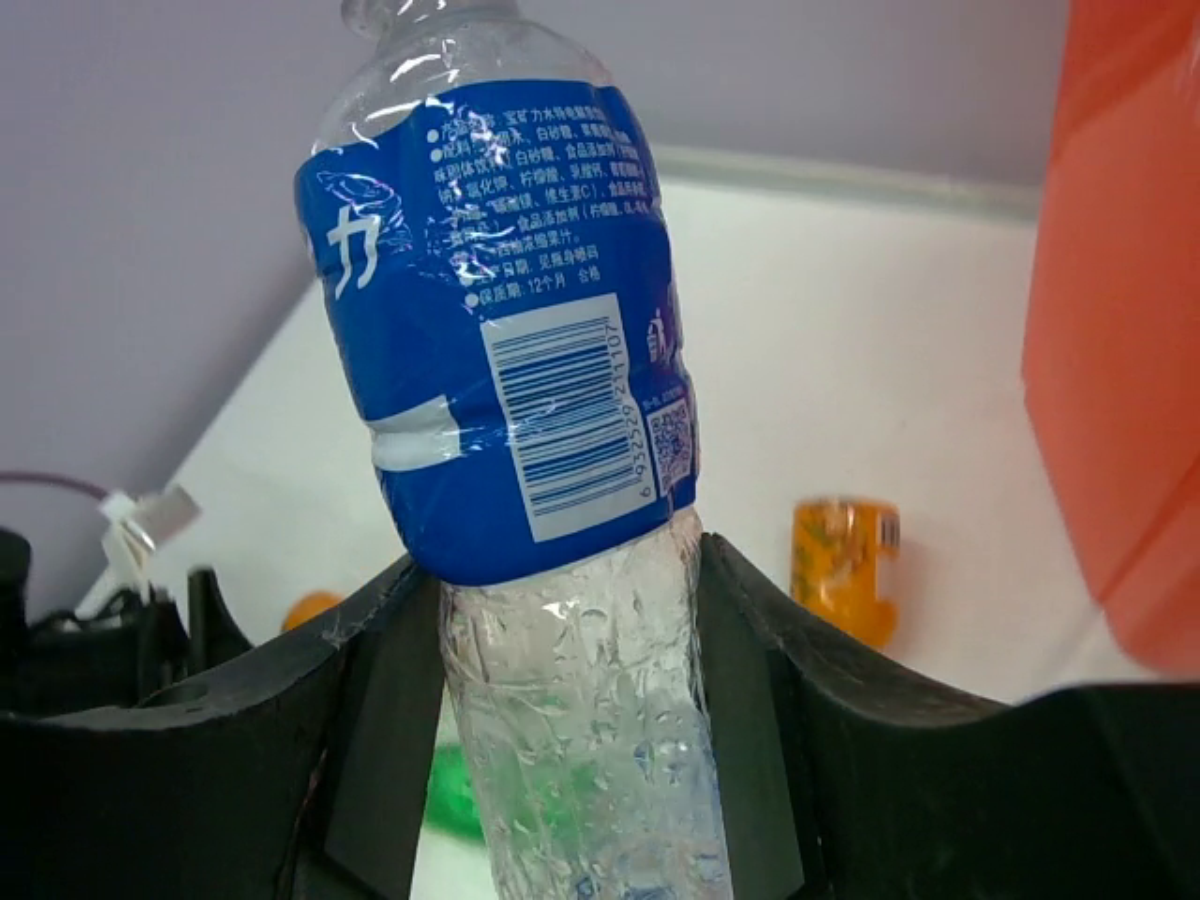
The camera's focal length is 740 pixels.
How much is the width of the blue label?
2.1 in
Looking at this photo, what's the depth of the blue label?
4.1 in
